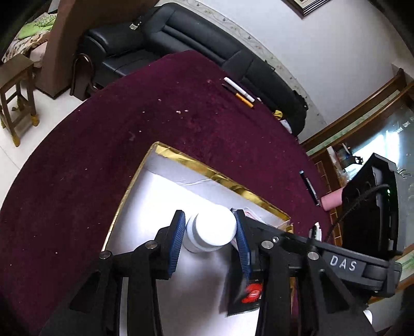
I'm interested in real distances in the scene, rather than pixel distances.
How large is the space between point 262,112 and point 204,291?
20.03 inches

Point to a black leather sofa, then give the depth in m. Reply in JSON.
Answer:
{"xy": [196, 38], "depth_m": 0.890}

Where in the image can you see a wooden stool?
(15, 98)

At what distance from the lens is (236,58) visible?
1001 mm

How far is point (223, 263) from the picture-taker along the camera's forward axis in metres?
0.153

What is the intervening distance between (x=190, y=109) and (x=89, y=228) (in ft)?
0.725

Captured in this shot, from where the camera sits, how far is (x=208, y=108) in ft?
0.920

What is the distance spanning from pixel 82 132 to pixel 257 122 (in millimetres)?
403

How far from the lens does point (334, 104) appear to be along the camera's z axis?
48.96 inches

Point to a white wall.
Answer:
(323, 52)

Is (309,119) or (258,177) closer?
(258,177)

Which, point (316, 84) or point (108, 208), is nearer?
point (108, 208)

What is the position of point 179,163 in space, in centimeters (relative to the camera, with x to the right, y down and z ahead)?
(-2.6, -1.1, 14.7)

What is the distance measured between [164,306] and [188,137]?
0.656 feet

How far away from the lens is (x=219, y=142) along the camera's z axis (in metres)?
0.253

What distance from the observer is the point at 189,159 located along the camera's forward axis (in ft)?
0.474

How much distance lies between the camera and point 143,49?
0.862 m

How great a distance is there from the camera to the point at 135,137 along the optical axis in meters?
0.157

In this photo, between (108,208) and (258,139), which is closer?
(108,208)

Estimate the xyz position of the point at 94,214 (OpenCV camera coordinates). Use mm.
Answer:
(-90, 32, 101)
